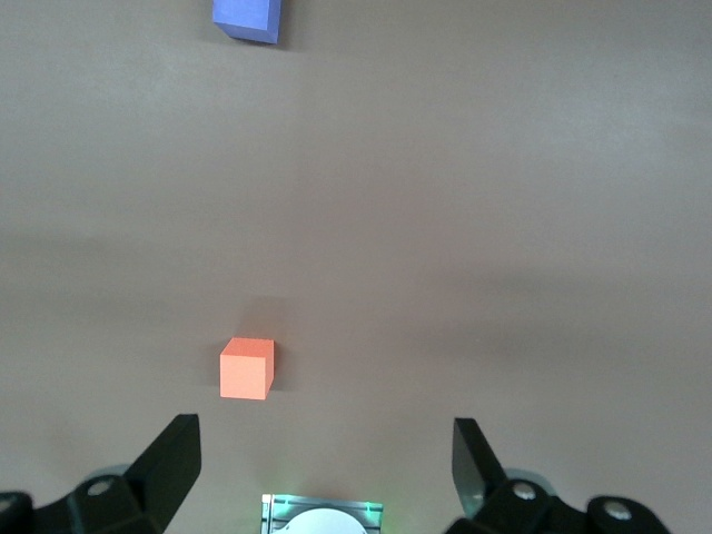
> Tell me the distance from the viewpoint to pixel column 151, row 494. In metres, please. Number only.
0.12
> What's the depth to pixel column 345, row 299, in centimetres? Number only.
60
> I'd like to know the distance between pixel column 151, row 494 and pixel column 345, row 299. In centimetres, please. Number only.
49
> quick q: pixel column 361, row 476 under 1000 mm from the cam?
Yes
